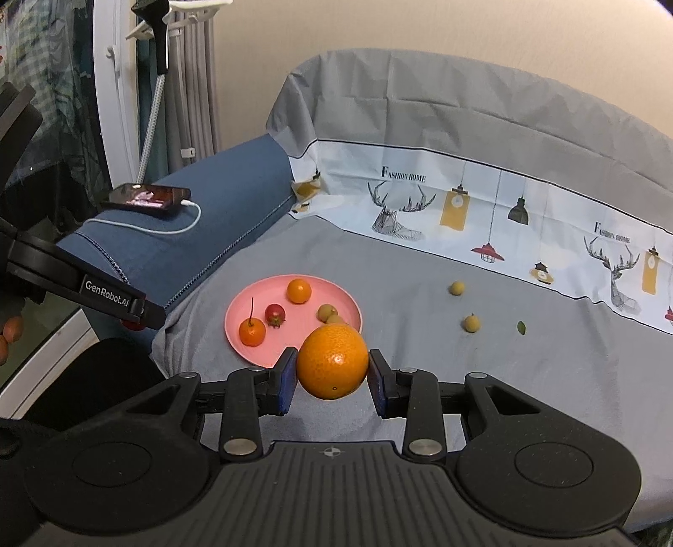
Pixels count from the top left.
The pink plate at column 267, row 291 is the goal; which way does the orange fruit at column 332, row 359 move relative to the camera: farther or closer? farther
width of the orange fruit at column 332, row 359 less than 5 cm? yes
